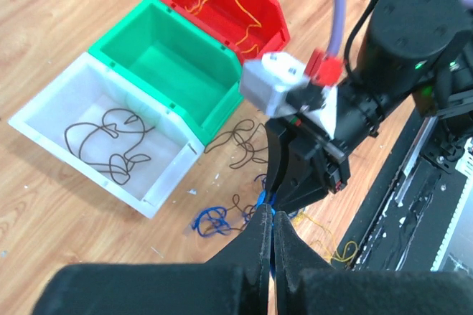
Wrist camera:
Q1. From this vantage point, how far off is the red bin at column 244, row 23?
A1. approximately 515 millimeters

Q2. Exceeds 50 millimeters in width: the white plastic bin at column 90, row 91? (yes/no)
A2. yes

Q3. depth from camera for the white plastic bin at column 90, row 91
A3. approximately 413 millimeters

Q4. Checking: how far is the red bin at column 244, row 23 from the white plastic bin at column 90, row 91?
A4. approximately 264 millimeters

